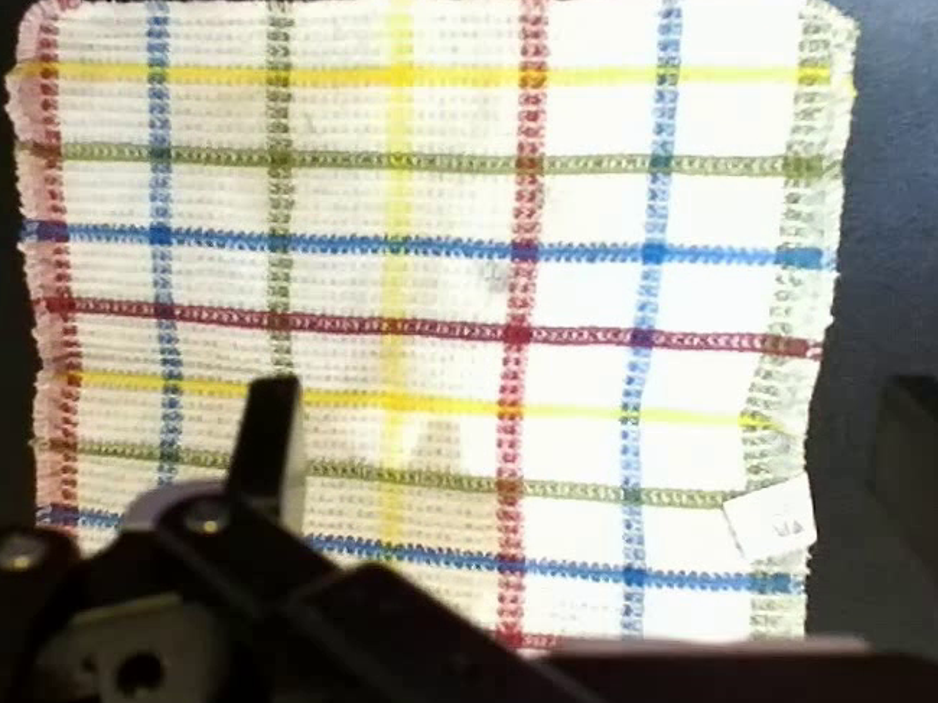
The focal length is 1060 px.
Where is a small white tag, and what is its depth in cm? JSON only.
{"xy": [774, 520], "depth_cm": 36.0}
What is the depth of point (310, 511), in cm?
39.4
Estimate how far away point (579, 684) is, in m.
0.09
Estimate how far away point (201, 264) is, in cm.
38.2
